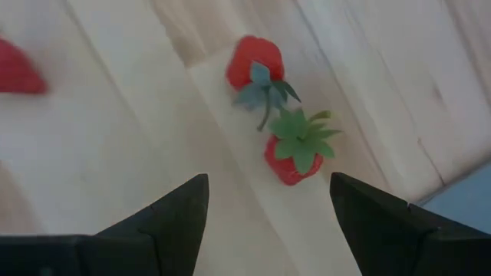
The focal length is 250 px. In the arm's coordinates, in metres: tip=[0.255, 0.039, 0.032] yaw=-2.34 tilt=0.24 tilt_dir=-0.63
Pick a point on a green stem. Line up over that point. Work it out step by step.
Green stem: at (261, 127)
Going straight down, the gripper lands at: (266, 163)
Error right in the picture ≈ -0.003 m
Error up in the picture ≈ 0.021 m
Picture right, in the arm's axes = (cos(yaw), sin(yaw)) = (cos(-2.34), sin(-2.34)) = (-0.696, -0.718)
Picture up, in the arm's axes = (-sin(yaw), cos(yaw)) = (0.718, -0.696)
Move = error right × picture right + error up × picture up = -0.003 × (-0.696, -0.718) + 0.021 × (0.718, -0.696) = (0.017, -0.012) m
Target = tip + move = (0.255, 0.039) + (0.017, -0.012) = (0.272, 0.027) m
Length of the move = √(0.017² + (-0.012)²) = 0.021 m
Lined up before the move (within 0.02 m)? 0.021 ≥ 0.02, so no
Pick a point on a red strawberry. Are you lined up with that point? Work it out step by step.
Red strawberry: at (258, 50)
Going straight down, the gripper lands at: (266, 163)
Error right in the picture ≈ -0.005 m
Error up in the picture ≈ 0.063 m
Picture right, in the arm's axes = (cos(yaw), sin(yaw)) = (cos(-2.34), sin(-2.34)) = (-0.696, -0.718)
Picture up, in the arm's axes = (-sin(yaw), cos(yaw)) = (0.718, -0.696)
Move = error right × picture right + error up × picture up = -0.005 × (-0.696, -0.718) + 0.063 × (0.718, -0.696) = (0.049, -0.040) m
Target = tip + move = (0.255, 0.039) + (0.049, -0.040) = (0.304, -0.001) m
Length of the move = √(0.049² + (-0.040)²) = 0.063 m
Lined up (within 0.02 m)? 0.063 ≥ 0.02, so no
